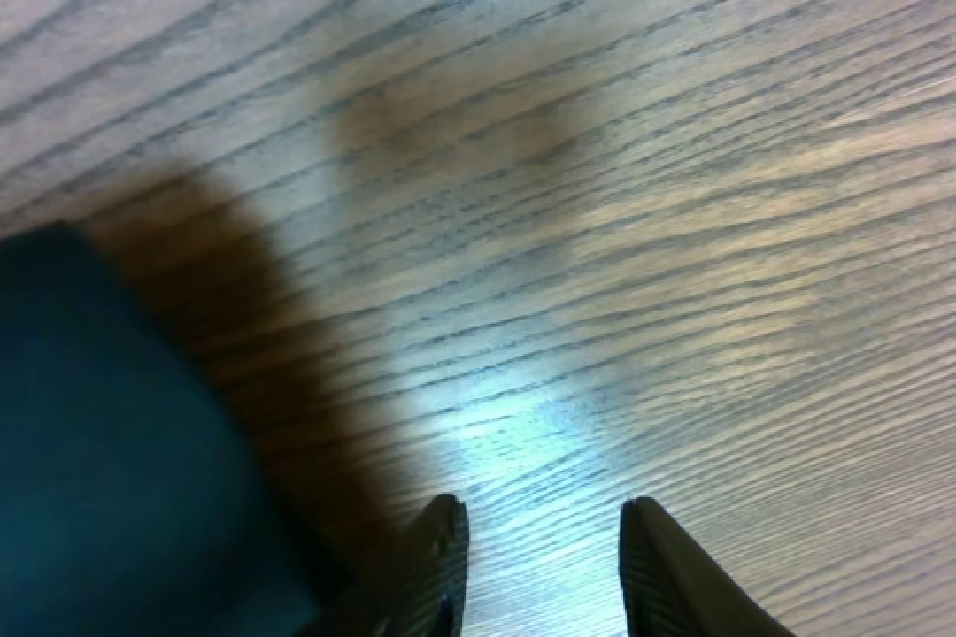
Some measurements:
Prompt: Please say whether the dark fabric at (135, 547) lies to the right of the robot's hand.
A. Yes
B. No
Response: B

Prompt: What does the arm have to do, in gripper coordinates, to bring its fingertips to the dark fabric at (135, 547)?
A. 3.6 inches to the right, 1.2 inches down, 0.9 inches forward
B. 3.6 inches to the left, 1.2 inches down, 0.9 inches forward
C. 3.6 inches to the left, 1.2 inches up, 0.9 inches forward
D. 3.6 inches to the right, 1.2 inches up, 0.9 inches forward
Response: B

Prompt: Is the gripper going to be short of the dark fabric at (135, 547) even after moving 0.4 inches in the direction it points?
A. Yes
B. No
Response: A

